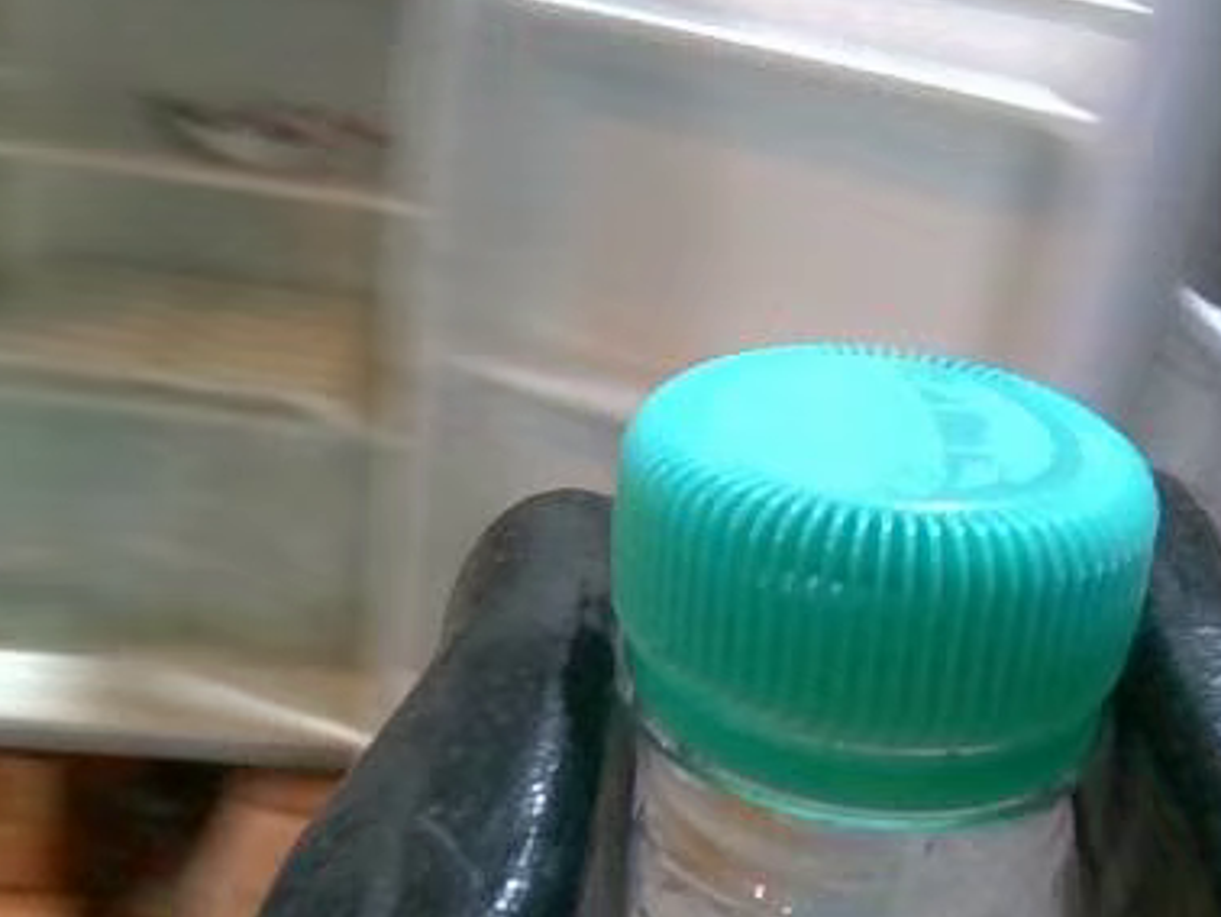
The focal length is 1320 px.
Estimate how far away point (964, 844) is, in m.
0.072
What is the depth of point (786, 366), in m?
0.083
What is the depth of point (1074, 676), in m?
0.068
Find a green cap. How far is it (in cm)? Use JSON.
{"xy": [880, 550], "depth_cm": 6.3}
